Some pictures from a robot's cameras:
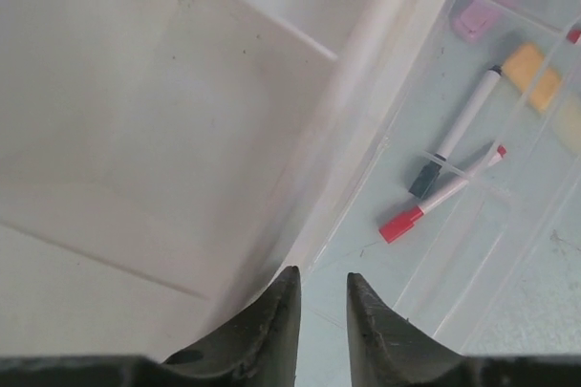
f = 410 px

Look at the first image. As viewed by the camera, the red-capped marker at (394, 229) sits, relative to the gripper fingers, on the right.
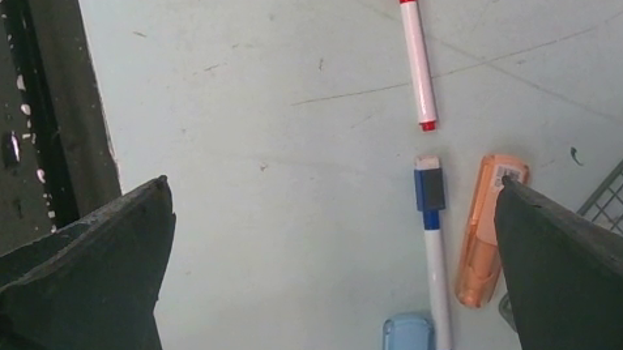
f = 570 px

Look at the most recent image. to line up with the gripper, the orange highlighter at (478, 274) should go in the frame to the left.
